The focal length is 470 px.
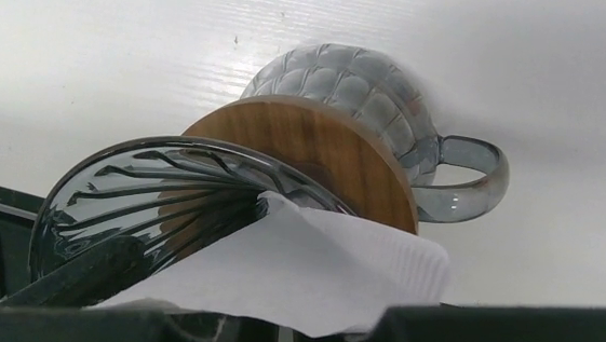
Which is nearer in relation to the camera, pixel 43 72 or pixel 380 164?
pixel 380 164

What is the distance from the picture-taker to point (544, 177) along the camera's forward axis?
9.55 inches

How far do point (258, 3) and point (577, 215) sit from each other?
202 millimetres

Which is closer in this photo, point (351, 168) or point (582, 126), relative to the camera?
point (351, 168)

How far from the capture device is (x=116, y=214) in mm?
144

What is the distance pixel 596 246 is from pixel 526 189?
49mm

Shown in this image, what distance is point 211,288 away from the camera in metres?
0.090

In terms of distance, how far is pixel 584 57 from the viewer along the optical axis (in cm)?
21.8

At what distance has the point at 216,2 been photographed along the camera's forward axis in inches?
10.03

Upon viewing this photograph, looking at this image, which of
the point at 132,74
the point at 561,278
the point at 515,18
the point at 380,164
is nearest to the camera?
the point at 380,164

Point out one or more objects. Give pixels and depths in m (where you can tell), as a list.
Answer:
- white coffee filter (294, 265)
- dripper (272, 174): 0.147 m

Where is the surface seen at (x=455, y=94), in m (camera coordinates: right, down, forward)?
(0.078, -0.039, 0.240)

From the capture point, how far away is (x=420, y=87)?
0.243 meters

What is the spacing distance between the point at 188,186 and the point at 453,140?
0.502 feet

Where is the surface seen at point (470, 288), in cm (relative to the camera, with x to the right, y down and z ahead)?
(10.0, 7.0, 27.8)

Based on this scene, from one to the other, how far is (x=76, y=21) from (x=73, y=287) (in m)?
0.227

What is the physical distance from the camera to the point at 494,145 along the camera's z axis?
24.3cm

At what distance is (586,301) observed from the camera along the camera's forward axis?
10.29 inches
